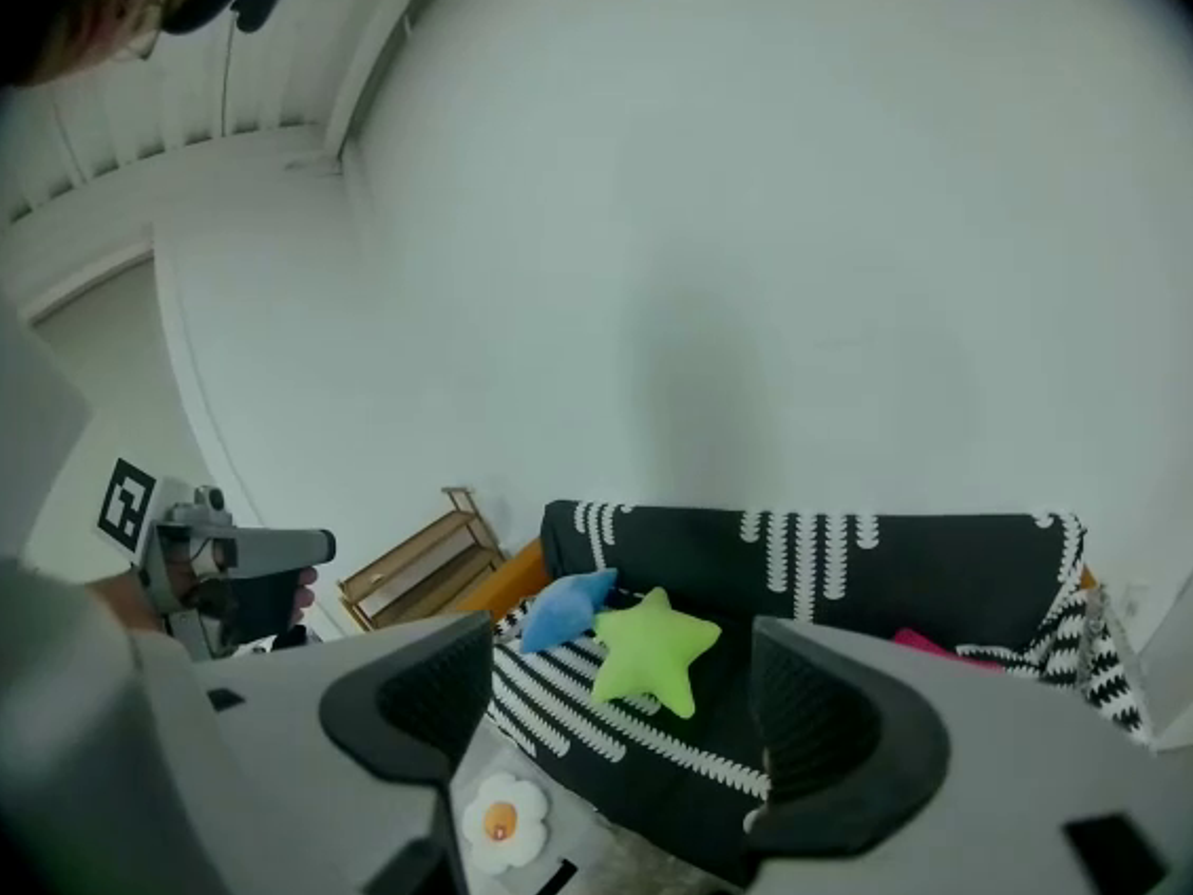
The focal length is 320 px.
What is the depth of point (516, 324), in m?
0.92
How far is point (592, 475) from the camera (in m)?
1.04
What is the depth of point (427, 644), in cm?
6.1
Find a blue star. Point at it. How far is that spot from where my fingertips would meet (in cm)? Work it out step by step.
Where the fingertips would meet: pixel (603, 613), depth: about 10.7 cm
Blue star: pixel (566, 613), depth: about 82.7 cm
Ahead = object depth - fingertip depth = 82.7 - 10.7 = 72.0 cm
Right of the fingertips: about -15.0 cm
Down from the fingertips: about 36.2 cm
Total distance = sqrt(ahead^2 + right^2 + down^2) = sqrt(72.0^2 + (-15.0)^2 + 36.2^2) = 82.0 cm
